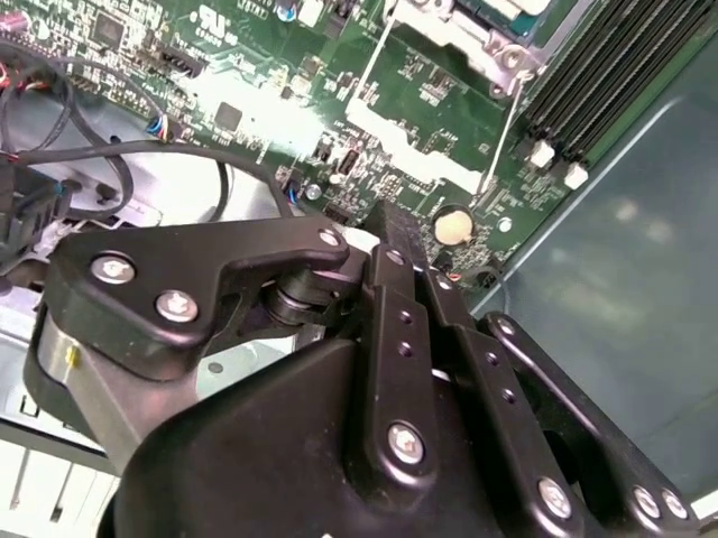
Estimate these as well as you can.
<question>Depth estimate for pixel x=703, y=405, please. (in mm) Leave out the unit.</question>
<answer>277</answer>
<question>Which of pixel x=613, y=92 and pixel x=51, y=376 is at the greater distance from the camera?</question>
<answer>pixel x=613, y=92</answer>
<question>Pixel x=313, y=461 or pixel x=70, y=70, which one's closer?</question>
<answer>pixel x=313, y=461</answer>
